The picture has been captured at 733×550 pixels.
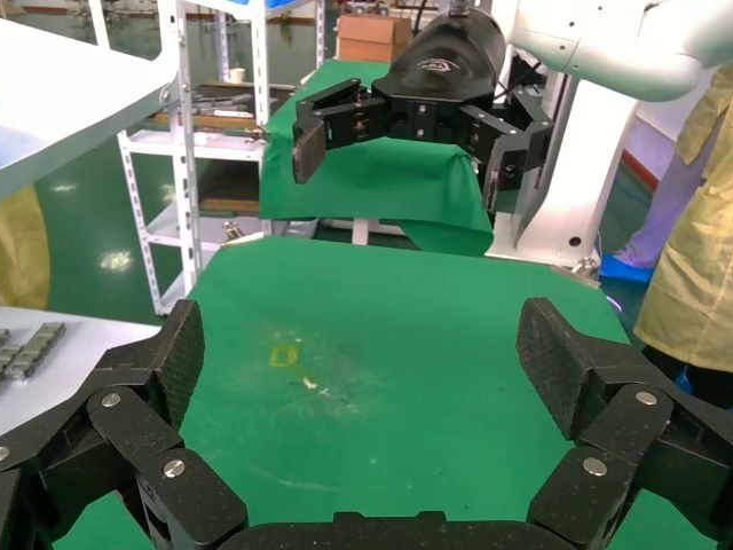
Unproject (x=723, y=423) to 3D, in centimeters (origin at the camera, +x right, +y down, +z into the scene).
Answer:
(7.0, 2.9, 10.3)

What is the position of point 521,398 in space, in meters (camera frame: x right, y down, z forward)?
(0.168, 0.135, 0.558)

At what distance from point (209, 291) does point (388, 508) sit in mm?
373

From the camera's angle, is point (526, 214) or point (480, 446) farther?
point (526, 214)

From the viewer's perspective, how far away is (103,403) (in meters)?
0.099

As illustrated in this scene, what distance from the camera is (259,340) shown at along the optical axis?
0.587 metres

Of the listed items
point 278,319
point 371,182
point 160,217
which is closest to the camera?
point 278,319

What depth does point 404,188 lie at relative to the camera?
1364mm

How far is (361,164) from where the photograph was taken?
1362mm

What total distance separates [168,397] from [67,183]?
9.360 ft

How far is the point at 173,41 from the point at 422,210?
91.4cm

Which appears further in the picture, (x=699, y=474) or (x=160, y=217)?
(x=160, y=217)

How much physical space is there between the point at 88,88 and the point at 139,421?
512 millimetres

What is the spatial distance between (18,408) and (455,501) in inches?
20.89

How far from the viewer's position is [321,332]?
614mm

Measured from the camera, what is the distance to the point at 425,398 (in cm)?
54.3

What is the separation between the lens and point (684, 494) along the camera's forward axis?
0.105m

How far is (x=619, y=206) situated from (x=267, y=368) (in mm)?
2697

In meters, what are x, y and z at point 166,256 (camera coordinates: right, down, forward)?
(-0.823, -0.078, 1.988)

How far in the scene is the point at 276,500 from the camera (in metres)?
0.420

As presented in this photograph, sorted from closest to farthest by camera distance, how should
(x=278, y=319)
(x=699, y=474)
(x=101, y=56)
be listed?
1. (x=699, y=474)
2. (x=101, y=56)
3. (x=278, y=319)

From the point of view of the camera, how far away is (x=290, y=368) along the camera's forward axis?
557mm

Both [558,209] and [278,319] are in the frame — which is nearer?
[278,319]
